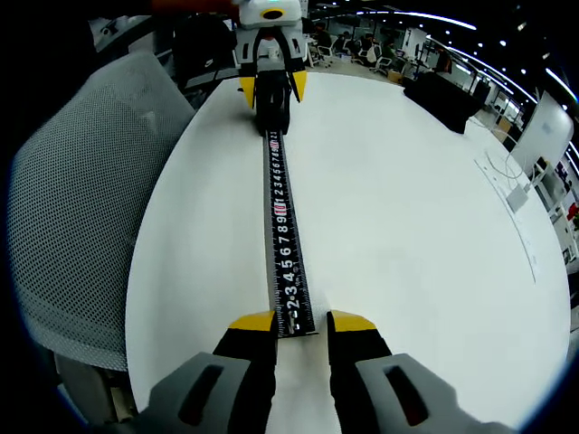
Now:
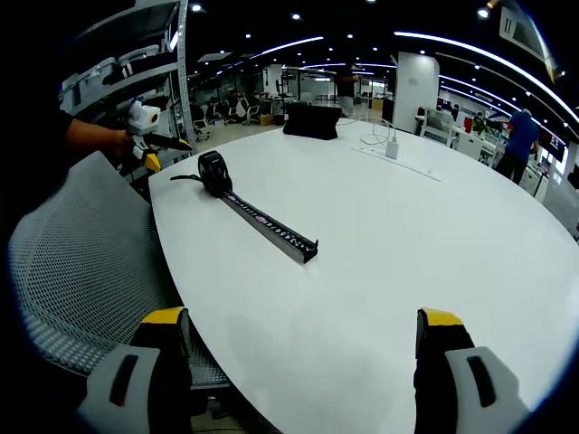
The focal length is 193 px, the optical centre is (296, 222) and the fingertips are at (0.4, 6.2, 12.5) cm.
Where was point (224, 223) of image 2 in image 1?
[243, 169]
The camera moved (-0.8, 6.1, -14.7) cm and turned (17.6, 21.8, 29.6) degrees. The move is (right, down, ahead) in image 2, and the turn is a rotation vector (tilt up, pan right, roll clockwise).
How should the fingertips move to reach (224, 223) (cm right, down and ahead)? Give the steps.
Same point in image 1: (243, 169)
Lens distortion: small
Without the rotation = (243, 169) rotated by (-17.6, -21.8, -29.6) degrees = (146, 284)
Shift in x = 146 − 224 = -78 px
Pixels from centre = 146 − 296 = -150 px
Depth = (focal length × move right − pixels from centre × move ahead) / shift = (193 × (-0.8) − (-150) × (-14.7)) / (-78) = (-154.4 − 2205) / (-78) = -2359.4 / (-78) = 30.2 cm
Right of the camera ≈ -11.8 cm
Down from the camera ≈ 0.3 cm
From the fingertips = (right, down, depth) − fingertips = (-11.8, 0.3, 30.2) − (0.4, 6.2, 12.5) = (-12.2, -5.9, 17.7) cm
Between the fingers? no
